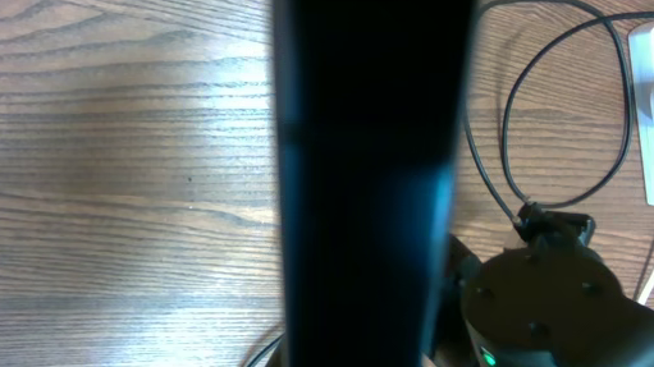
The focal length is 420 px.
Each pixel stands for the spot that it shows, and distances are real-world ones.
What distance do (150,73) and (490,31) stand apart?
11.35 inches

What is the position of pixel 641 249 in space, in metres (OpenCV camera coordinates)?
(0.378, 0.080, 0.494)

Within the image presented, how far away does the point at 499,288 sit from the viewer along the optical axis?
167 mm

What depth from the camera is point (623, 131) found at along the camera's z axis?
0.451 m

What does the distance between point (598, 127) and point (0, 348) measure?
556 mm

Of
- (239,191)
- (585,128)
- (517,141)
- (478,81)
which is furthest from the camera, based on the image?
(585,128)

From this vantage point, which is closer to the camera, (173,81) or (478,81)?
(173,81)

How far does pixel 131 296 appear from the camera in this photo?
11.78 inches

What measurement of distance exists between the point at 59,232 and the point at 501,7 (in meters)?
0.397

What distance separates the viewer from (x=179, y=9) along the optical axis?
28.0cm

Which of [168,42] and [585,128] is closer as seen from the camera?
[168,42]

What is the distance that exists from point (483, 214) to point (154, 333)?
30.5 centimetres

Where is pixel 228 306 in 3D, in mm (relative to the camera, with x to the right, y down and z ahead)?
(-77, 96, 326)

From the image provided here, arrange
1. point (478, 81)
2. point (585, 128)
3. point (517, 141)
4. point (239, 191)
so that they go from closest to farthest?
point (239, 191), point (478, 81), point (517, 141), point (585, 128)

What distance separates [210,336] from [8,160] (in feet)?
0.608

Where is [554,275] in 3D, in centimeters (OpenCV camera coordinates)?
(9.0, 3.6, 16.3)

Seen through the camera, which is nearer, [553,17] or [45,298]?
[45,298]

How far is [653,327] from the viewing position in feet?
0.435

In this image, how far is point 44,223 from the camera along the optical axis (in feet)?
0.893

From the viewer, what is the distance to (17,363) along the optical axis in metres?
0.280

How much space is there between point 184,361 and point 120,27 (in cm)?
24.6

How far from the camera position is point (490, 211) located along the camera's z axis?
0.404m

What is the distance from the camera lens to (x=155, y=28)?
10.91 inches
